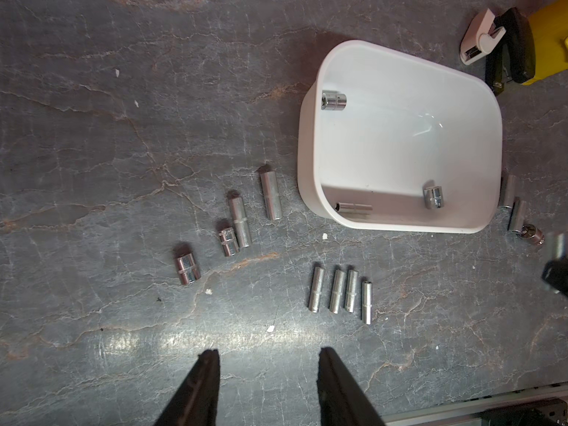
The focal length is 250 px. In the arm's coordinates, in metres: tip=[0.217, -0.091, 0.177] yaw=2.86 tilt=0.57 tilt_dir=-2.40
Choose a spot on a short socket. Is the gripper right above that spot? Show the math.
Short socket: at (188, 270)
Where the gripper would land: (216, 273)
Error right in the picture ≈ -0.028 m
Error up in the picture ≈ 0.009 m
Picture right, in the arm's axes = (cos(yaw), sin(yaw)) = (cos(2.86), sin(2.86)) = (-0.961, 0.278)
Picture up, in the arm's axes = (-sin(yaw), cos(yaw)) = (-0.278, -0.961)
Move = error right × picture right + error up × picture up = -0.028 × (-0.961, 0.278) + 0.009 × (-0.278, -0.961) = (0.024, -0.016) m
New position = tip + move = (0.217, -0.091) + (0.024, -0.016) = (0.241, -0.107) m
Distance to move = √(0.024² + (-0.016)²) = 0.029 m
Lined up (within 0.02 m)? 0.029 ≥ 0.02, so no
